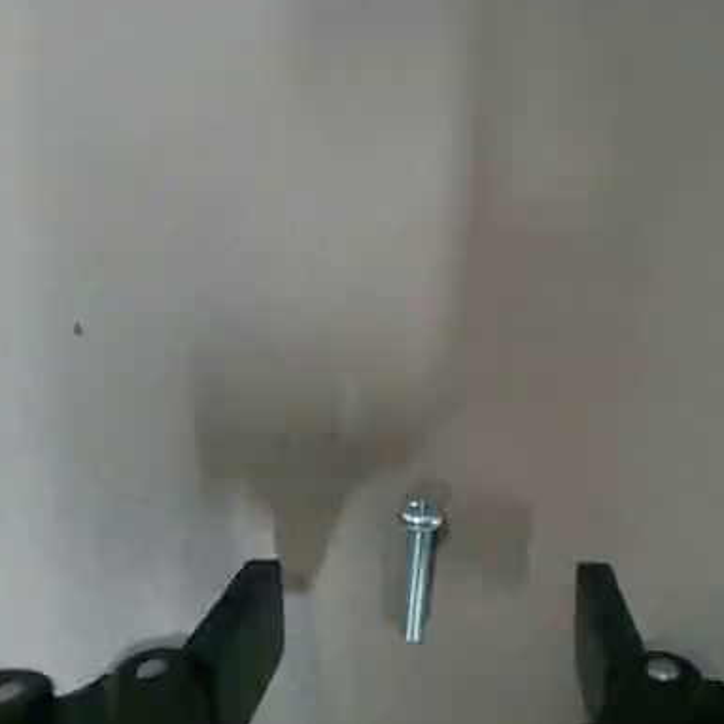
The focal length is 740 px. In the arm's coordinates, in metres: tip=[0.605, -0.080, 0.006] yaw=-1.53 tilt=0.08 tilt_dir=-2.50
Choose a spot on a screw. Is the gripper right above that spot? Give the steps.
Screw: pixel (418, 569)
Spot straight below the gripper: (432, 574)
Gap right in the image ≈ -0.003 m
Gap up in the image ≈ 0.001 m
Image right, in the arm's axes = (cos(yaw), sin(yaw)) = (cos(-1.53), sin(-1.53)) = (0.041, -0.999)
Image up, in the arm's axes = (-sin(yaw), cos(yaw)) = (0.999, 0.041)
Move = gap right × image right + gap up × image up = -0.003 × (0.041, -0.999) + 0.001 × (0.999, 0.041) = (0.001, 0.003) m
Goal = tip + move = (0.605, -0.080) + (0.001, 0.003) = (0.606, -0.077) m
Distance to move = √(0.001² + 0.003²) = 0.003 m
Lined up (within 0.02 m)? 0.003 < 0.02, so yes
